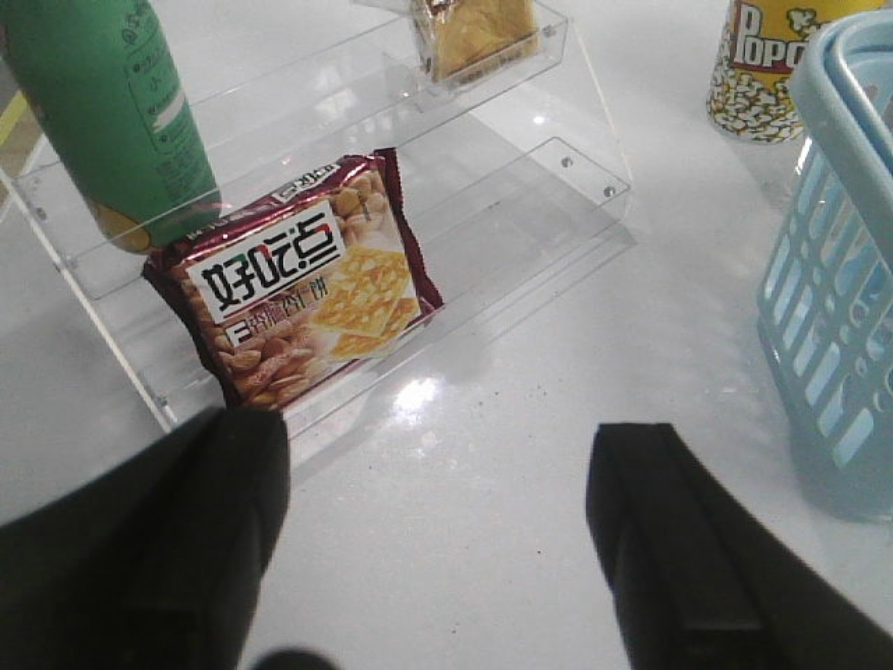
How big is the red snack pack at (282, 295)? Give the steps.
Actual size: about 13.3 cm
Edges: (195, 341), (408, 231)
Apparent size = sqrt((408 - 195)^2 + (341 - 231)^2) = 240 px
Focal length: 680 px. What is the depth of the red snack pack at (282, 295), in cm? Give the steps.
Depth = focal length * actual size / apparent size = 680 * 13.3 / 240 = 37.7 cm
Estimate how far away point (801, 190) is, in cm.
37.5
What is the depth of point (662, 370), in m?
0.435
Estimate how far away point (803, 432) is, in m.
0.398
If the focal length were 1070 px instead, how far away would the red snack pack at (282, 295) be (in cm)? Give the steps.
Depth = focal length * actual size / apparent size = 1070 * 13.3 / 240 = 59.3 cm
